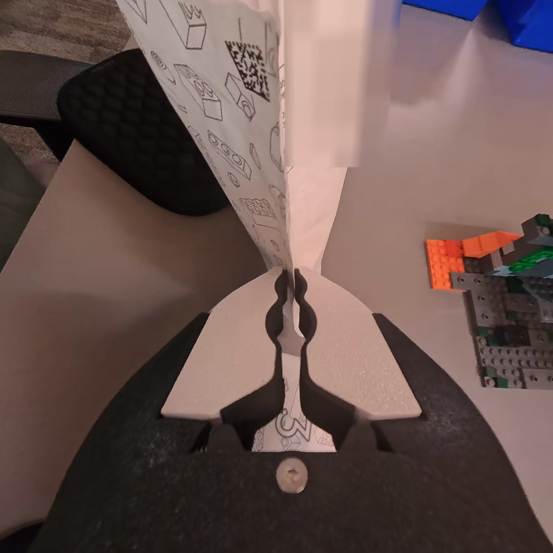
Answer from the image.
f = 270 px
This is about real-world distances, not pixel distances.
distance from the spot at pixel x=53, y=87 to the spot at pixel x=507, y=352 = 52.6 centimetres
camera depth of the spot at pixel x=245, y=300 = 10.3 centimetres
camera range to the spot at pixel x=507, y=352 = 20.7 centimetres
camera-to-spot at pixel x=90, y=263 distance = 21.3 centimetres
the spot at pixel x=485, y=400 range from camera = 19.6 centimetres
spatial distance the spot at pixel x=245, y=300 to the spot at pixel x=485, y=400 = 21.8 centimetres
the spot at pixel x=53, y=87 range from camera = 32.1 centimetres
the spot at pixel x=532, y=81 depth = 35.1 centimetres
